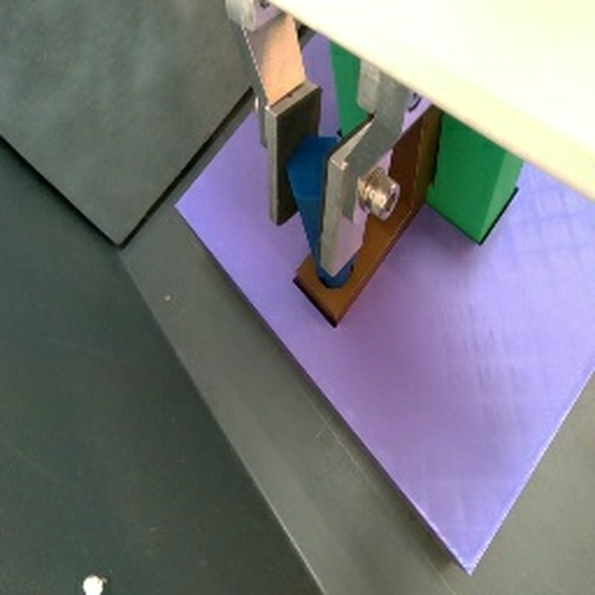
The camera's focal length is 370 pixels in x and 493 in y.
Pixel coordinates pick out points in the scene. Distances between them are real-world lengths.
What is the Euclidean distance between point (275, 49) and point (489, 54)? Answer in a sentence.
The segment joining point (275, 49) and point (489, 54) has a length of 8.7 cm.
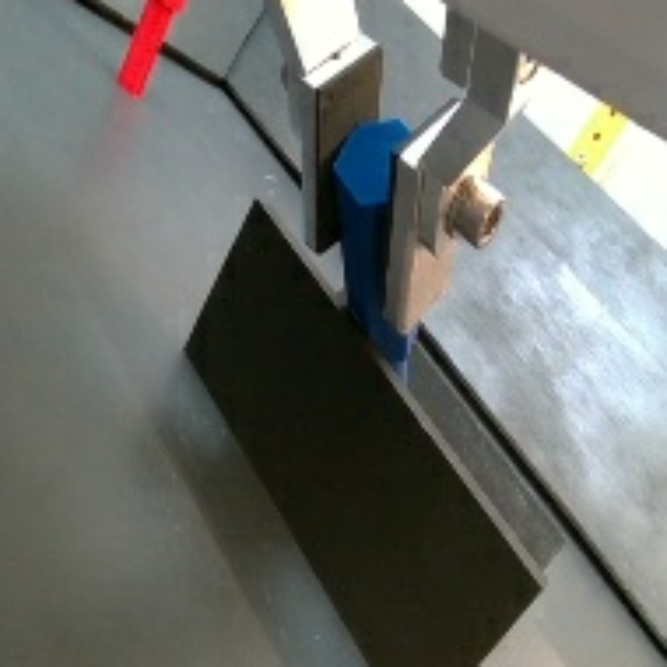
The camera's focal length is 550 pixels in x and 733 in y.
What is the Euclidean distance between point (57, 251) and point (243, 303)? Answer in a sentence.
The segment joining point (57, 251) and point (243, 303) has a length of 6.3 cm.
